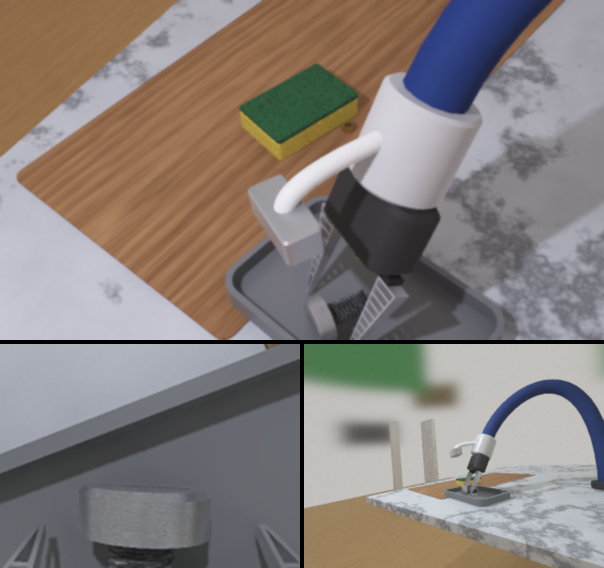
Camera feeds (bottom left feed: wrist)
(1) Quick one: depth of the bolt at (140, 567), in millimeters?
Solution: 108 millimeters
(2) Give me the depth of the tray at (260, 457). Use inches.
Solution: 5 inches
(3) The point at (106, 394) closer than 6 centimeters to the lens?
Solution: No
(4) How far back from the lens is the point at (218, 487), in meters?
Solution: 0.14 meters
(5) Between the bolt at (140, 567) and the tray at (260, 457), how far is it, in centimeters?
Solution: 5 centimeters
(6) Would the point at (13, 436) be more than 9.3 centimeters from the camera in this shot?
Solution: Yes
